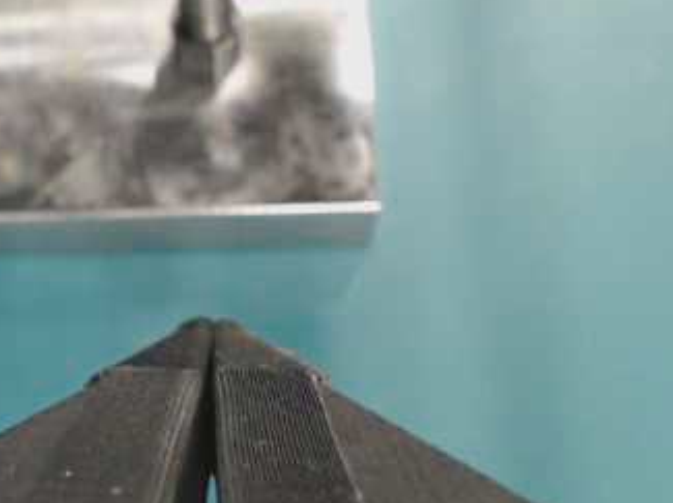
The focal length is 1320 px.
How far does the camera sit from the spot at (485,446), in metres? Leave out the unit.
0.309
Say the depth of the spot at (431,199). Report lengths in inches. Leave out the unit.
13.1
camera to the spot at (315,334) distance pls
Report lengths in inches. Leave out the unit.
12.5
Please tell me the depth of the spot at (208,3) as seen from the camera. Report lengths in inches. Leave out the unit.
12.0
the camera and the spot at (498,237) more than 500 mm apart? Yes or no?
No
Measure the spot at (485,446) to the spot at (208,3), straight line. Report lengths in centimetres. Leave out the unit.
12.1
